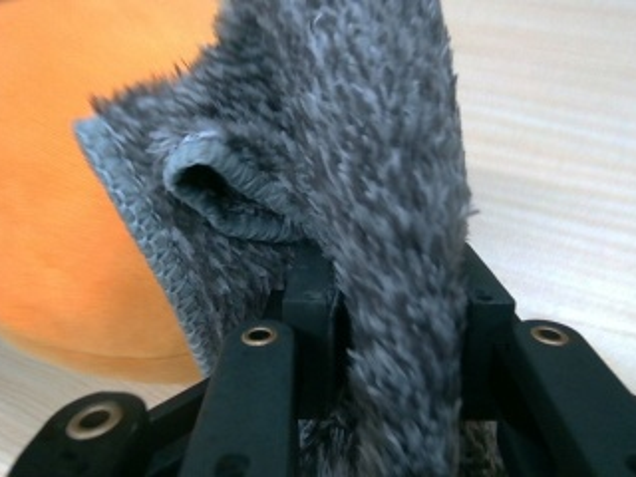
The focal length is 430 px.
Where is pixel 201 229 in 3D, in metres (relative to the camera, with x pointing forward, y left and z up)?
(0.094, 0.025, 0.002)

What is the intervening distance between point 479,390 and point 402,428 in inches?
0.62

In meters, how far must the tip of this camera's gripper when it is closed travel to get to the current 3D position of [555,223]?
0.113

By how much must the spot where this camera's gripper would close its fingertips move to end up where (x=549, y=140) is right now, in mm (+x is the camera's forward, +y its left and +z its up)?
(96, -100, 55)

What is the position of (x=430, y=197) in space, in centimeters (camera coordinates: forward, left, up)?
(6.9, -1.8, 0.7)

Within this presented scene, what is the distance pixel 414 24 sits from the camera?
2.69 inches

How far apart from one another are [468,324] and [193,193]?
5.9cm

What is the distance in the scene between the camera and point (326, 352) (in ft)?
0.240

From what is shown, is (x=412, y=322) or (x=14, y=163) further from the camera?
(x=14, y=163)

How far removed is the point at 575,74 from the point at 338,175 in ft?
0.739

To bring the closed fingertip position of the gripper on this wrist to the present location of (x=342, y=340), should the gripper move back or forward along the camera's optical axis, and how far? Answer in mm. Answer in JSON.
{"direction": "back", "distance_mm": 35}

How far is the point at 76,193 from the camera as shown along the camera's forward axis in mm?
102

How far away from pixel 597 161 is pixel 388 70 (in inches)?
6.94

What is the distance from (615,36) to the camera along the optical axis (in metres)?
0.243

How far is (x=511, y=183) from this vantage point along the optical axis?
0.644ft

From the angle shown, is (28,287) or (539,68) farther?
(539,68)

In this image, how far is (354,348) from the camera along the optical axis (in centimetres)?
7.4

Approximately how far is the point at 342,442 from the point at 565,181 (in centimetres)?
17.0

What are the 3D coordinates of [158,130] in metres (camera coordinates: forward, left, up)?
(0.090, 0.033, 0.022)

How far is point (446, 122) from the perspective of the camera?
71 mm

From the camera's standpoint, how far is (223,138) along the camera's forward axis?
8.6cm

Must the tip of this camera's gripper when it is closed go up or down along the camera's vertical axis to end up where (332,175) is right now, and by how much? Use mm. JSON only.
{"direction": "up", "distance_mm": 17}

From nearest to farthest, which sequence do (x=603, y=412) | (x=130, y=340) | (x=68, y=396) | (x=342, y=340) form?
1. (x=603, y=412)
2. (x=342, y=340)
3. (x=130, y=340)
4. (x=68, y=396)

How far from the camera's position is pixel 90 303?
9.8 centimetres

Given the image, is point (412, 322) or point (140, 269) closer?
point (412, 322)

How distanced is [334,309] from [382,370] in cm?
1.3

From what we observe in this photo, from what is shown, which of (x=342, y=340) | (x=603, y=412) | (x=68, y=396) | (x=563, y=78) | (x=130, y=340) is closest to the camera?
(x=603, y=412)
